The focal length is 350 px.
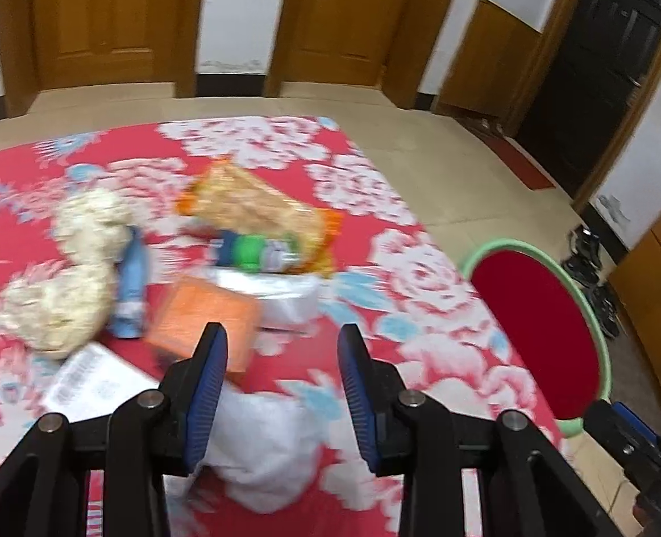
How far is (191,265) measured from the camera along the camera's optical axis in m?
0.231

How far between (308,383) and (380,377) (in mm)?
121

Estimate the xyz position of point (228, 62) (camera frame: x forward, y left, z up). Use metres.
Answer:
(1.399, 0.464, 0.979)

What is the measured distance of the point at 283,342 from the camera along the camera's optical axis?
0.708ft

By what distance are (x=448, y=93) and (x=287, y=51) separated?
45.78 inches

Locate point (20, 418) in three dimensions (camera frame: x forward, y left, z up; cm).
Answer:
(12.6, 17.1, -9.2)

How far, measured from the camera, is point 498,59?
1892 millimetres

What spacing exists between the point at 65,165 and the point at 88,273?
0.187 m

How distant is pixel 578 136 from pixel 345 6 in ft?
5.959

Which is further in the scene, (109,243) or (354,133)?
(354,133)

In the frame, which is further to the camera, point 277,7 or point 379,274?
point 277,7

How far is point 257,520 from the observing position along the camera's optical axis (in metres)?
0.144

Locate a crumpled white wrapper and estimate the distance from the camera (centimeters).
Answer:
[267,440], 12.4 centimeters

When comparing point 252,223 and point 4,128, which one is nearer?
point 252,223

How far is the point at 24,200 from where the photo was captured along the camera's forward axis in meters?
0.214

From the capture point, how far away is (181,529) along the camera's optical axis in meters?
0.128

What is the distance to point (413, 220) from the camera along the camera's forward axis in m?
0.334

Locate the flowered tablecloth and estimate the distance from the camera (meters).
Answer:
(405,322), 0.252 meters

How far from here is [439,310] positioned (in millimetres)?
268
